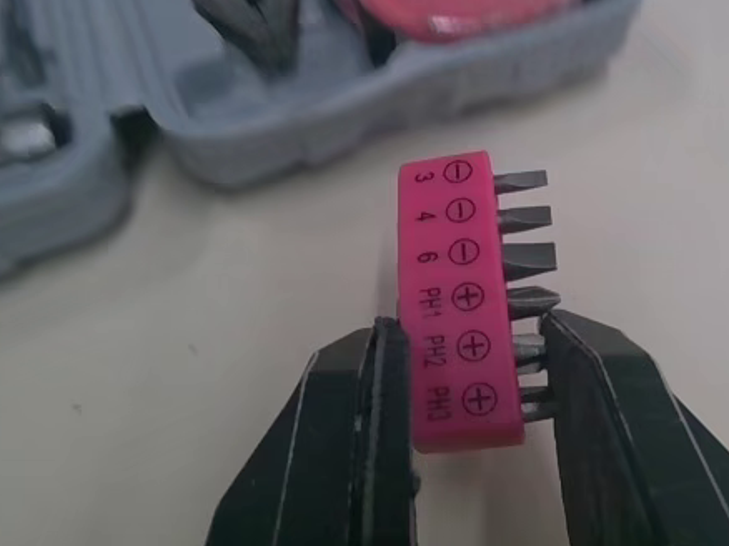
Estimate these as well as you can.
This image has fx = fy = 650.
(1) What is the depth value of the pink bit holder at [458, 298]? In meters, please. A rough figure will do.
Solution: 0.10m
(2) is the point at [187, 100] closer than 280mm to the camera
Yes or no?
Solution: yes
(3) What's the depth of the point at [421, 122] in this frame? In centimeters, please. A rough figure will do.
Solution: 15cm
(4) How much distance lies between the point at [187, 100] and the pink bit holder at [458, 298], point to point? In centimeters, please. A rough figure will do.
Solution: 9cm
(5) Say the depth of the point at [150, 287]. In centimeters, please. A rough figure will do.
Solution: 14cm
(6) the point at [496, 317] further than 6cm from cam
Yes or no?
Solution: yes
